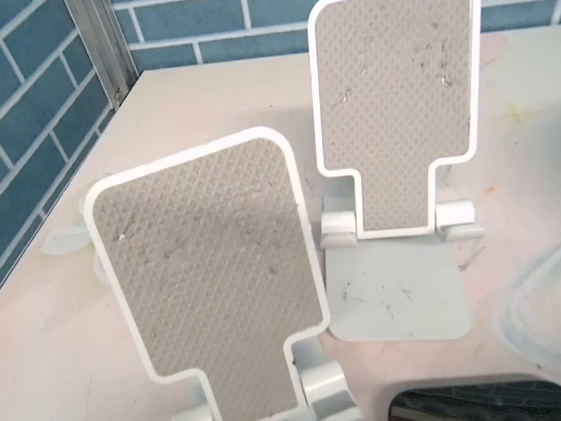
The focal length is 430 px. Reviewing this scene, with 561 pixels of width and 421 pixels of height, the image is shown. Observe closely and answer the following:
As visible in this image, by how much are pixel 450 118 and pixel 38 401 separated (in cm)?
24.2

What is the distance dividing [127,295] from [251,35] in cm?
39.9

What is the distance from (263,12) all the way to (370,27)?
0.30 m

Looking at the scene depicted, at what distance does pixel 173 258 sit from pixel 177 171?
1.01 inches

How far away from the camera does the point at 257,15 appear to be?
0.47m

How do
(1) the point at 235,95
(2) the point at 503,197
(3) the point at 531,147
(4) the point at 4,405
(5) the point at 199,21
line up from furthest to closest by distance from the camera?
1. (5) the point at 199,21
2. (1) the point at 235,95
3. (3) the point at 531,147
4. (2) the point at 503,197
5. (4) the point at 4,405

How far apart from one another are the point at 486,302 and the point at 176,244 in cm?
16.2

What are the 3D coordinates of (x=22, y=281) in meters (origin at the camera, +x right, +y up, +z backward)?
(-0.180, -0.047, -0.279)

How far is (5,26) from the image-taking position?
36.9 cm

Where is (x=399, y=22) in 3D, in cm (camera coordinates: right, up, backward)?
(4.7, 6.9, -18.9)

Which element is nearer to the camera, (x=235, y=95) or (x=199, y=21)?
(x=235, y=95)

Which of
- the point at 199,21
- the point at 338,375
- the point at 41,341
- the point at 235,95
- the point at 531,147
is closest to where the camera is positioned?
the point at 338,375

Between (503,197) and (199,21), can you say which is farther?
(199,21)

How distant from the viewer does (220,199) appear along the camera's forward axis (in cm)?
13.4

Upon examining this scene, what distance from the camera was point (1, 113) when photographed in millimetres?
360

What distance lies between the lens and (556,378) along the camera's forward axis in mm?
190

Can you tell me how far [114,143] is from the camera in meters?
0.38

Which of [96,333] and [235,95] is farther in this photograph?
[235,95]

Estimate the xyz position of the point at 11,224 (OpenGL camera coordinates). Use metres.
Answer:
(-0.242, -0.012, -0.365)

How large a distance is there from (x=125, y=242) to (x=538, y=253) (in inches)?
8.25

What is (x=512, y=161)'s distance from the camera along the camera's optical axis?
0.29 metres

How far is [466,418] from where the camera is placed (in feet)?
0.58

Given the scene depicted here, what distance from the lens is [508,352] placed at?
200 millimetres
